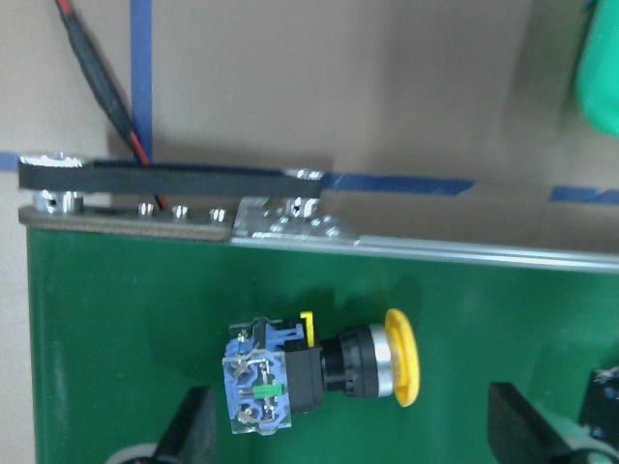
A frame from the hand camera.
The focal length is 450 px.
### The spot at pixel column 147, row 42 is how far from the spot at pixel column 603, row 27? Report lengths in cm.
about 22.9 centimetres

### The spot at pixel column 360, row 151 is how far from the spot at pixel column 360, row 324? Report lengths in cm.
about 10.1 centimetres

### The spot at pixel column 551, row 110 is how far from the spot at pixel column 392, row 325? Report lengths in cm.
about 16.6 centimetres

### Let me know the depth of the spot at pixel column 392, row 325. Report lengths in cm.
about 19.4 centimetres

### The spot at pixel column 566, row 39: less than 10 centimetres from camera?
no

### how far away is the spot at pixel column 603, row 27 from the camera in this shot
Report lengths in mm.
about 226 millimetres

